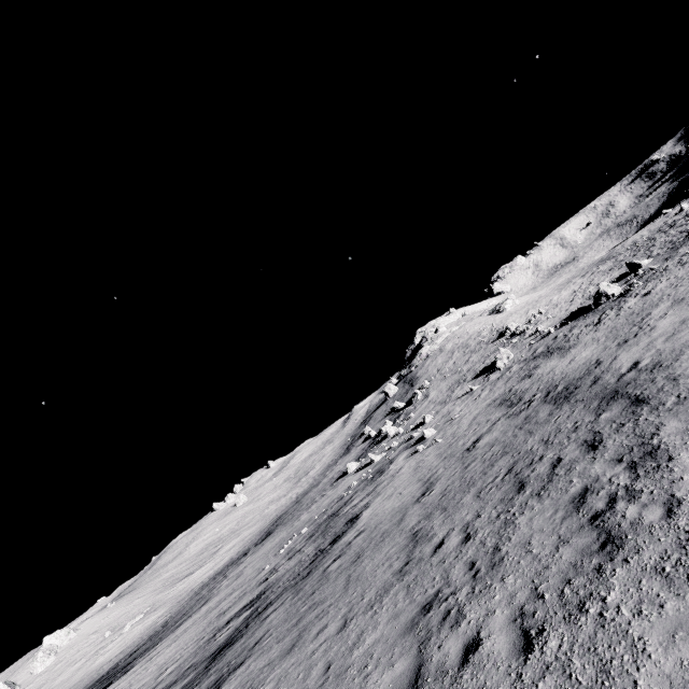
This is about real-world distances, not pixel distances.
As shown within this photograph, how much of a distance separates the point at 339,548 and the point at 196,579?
4524cm

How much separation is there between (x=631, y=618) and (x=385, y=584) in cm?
679

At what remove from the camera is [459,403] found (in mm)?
32531

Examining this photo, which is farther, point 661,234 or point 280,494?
point 280,494

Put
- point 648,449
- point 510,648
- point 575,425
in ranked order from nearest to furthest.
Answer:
point 510,648, point 648,449, point 575,425

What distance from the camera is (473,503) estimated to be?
36.0 ft

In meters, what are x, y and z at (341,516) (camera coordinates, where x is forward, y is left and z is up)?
(22.38, 0.17, -11.15)

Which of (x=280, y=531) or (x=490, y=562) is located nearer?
(x=490, y=562)

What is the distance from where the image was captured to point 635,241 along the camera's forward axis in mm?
48938

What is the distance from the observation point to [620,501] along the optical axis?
6672 millimetres

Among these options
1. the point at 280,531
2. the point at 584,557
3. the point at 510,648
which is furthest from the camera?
the point at 280,531

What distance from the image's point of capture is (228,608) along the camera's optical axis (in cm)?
1991

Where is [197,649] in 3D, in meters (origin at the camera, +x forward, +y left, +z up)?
(16.28, 6.94, -14.42)

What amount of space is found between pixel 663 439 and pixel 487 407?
1595 cm

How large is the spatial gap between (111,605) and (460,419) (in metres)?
64.2

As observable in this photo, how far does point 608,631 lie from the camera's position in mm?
4574

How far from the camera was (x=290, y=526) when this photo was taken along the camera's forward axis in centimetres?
3447

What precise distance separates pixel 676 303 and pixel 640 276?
15935 millimetres

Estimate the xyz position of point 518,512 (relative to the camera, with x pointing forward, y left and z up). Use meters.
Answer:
(8.71, -4.40, -4.26)

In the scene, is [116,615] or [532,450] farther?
[116,615]

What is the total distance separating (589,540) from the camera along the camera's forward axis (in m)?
6.27

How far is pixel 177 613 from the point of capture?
116ft

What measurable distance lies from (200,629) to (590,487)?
2266 centimetres
